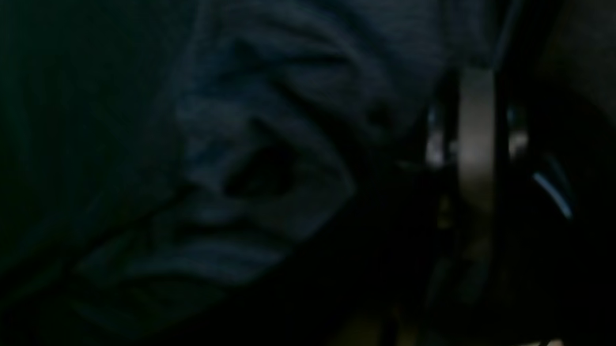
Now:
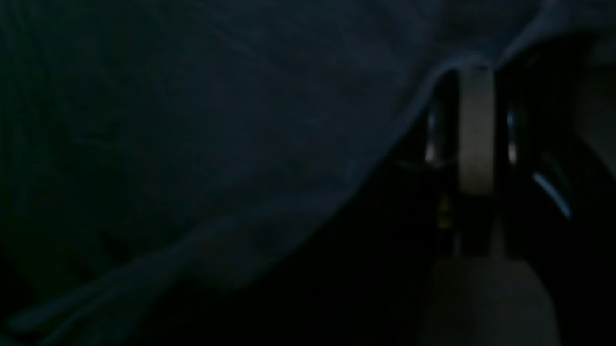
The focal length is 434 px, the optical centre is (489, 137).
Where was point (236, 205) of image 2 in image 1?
[73, 110]
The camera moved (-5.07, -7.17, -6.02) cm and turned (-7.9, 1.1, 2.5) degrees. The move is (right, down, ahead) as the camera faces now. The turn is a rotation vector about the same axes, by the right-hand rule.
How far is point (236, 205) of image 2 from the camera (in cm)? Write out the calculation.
Match in image 1: (73, 110)
Lens distortion: small
With the camera's turn undone = (73, 110) rotated by (7.9, -1.1, -2.5) degrees = (48, 67)
Disparity in x = 48 − 236 = -188 px
Pixels from centre = 48 − 489 = -441 px
Depth = (focal length × move right − pixels from centre × move ahead) / disparity = (434 × (-5.07) − (-441) × (-6.02)) / (-188) = (-2200.38 − 2654.82) / (-188) = -4855.2 / (-188) = 25.8 cm
